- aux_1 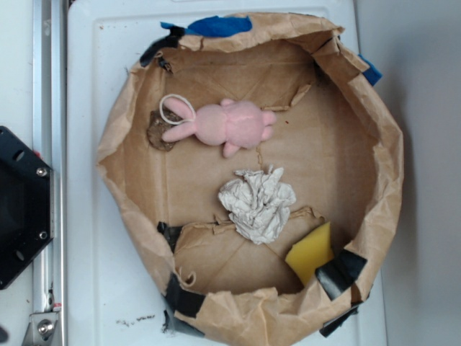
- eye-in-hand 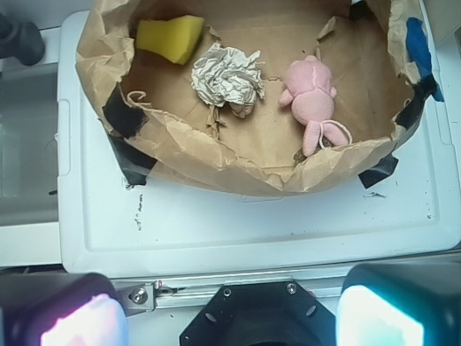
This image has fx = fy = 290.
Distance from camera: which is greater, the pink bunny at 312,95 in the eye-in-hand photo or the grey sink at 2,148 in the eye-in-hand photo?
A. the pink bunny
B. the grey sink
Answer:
B.
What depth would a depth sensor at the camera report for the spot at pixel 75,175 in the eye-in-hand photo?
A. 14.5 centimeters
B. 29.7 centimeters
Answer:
B.
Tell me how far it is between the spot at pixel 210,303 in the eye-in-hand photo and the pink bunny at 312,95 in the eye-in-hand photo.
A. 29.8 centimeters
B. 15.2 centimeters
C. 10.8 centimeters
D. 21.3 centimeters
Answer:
D.
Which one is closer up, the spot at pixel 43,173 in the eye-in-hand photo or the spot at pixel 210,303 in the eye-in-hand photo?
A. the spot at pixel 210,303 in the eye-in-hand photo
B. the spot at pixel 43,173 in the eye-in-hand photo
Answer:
A.
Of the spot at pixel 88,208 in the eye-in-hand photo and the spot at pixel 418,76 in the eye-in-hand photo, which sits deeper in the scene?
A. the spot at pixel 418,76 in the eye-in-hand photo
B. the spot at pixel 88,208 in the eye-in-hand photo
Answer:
B.
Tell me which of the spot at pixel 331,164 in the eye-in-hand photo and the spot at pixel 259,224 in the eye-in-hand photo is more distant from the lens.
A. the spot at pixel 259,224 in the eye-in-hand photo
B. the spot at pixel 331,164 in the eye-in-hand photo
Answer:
A.
